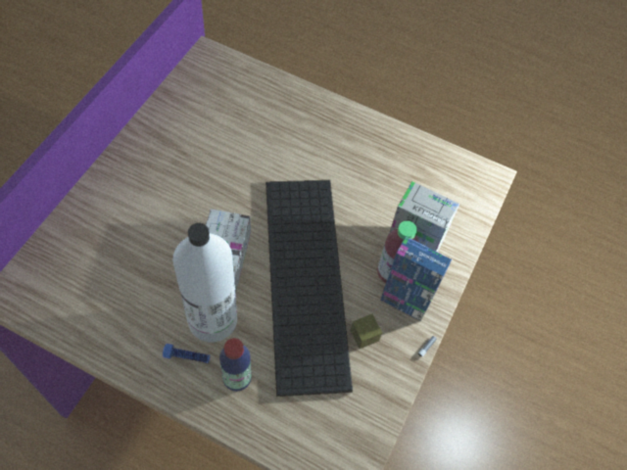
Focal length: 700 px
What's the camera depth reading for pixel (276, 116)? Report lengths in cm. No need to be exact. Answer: 149
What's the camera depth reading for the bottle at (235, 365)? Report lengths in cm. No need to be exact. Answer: 109
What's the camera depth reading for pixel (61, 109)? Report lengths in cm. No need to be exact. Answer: 235
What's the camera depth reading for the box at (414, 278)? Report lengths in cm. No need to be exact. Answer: 116
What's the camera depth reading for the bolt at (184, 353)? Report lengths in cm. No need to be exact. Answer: 119
